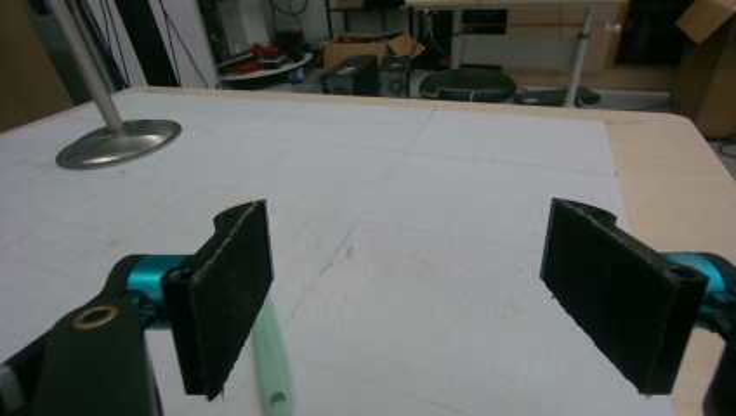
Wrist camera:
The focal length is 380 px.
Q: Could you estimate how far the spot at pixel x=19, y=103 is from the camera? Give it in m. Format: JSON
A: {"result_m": 1.560}
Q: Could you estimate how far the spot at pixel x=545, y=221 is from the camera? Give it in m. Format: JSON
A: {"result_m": 0.287}
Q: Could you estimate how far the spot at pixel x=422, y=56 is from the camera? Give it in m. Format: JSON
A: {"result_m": 2.895}
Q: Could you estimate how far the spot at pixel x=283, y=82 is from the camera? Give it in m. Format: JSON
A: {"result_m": 3.045}
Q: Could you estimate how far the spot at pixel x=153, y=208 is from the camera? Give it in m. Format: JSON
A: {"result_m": 0.349}
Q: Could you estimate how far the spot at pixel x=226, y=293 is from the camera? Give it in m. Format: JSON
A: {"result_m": 0.077}
